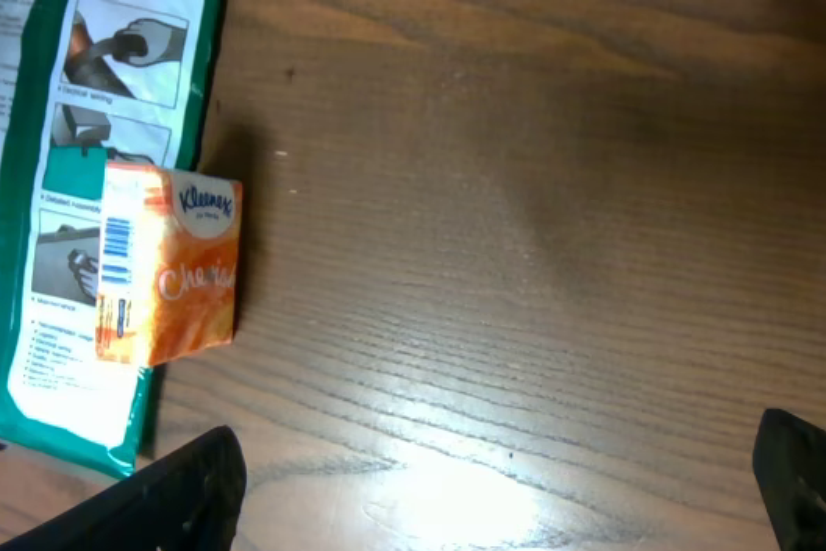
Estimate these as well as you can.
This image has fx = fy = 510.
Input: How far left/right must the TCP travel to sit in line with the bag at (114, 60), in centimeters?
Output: Left 16.3 centimeters.
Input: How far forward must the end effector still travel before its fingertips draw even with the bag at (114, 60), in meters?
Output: Approx. 0.165 meters.
